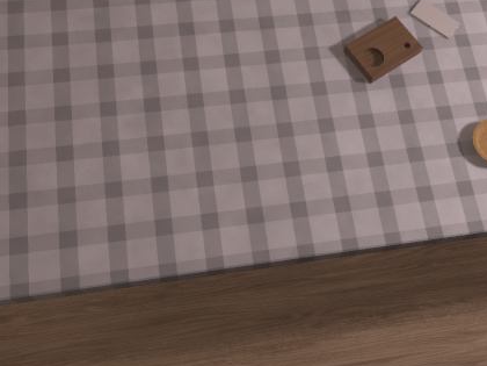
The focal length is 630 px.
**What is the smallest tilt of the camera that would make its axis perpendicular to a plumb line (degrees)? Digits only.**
69

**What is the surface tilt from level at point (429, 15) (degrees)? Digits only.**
1

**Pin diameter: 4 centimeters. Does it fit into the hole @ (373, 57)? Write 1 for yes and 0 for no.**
0

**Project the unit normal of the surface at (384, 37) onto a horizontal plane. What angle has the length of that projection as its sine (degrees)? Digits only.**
0

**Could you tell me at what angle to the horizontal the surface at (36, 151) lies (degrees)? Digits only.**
0

